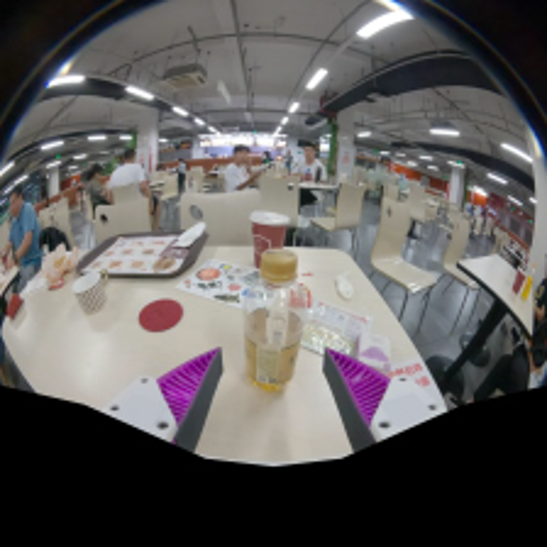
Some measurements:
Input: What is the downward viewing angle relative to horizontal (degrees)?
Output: Approx. 31 degrees.
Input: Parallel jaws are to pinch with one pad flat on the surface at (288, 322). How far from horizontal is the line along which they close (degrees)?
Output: Approx. 2 degrees.
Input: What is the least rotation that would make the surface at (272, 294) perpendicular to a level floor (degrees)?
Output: Approx. 55 degrees.
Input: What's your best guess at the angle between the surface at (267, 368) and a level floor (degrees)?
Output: Approx. 89 degrees.
